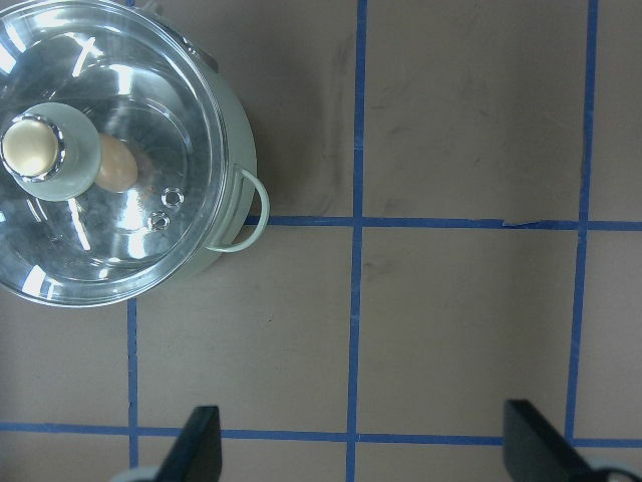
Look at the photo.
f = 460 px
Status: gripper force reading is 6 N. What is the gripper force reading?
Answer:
6 N
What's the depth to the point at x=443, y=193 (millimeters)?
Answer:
486
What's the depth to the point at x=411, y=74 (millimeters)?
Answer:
477
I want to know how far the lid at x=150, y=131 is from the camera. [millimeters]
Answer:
449
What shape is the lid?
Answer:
Round, like a disc
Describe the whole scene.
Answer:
A pale pot with a clear lid sits at the upper left on a tan surface marked with a grid of blue lines. The rest of the surface is empty. Two dark gripper fingertips show at the bottom edge of the photo.
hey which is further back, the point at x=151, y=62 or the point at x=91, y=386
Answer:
point at x=91, y=386
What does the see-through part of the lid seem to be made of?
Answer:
It seems to be made of clear glass.
